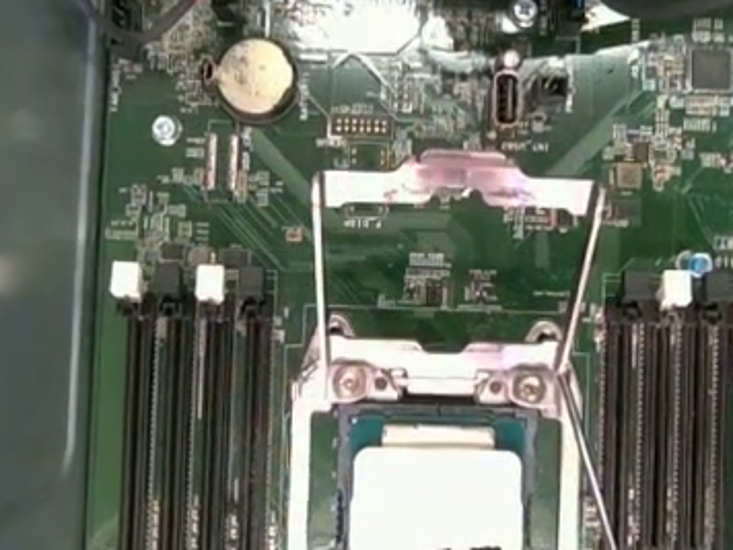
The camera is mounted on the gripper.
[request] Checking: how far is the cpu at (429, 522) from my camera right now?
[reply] 0.207 m
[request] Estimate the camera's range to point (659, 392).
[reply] 0.212 m
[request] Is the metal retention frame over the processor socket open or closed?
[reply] Open
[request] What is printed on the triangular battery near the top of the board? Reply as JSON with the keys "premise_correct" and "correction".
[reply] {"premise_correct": false, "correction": "The battery near the top of the board is round, not triangular."}
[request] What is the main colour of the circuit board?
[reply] Green
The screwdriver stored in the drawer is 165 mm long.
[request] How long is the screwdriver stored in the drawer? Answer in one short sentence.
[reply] The screwdriver is 165 mm long.
